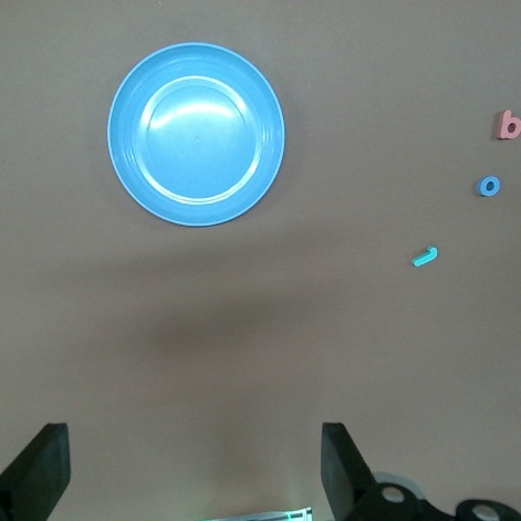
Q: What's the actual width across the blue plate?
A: 19.7 centimetres.
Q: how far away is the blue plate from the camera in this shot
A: 49.1 centimetres.
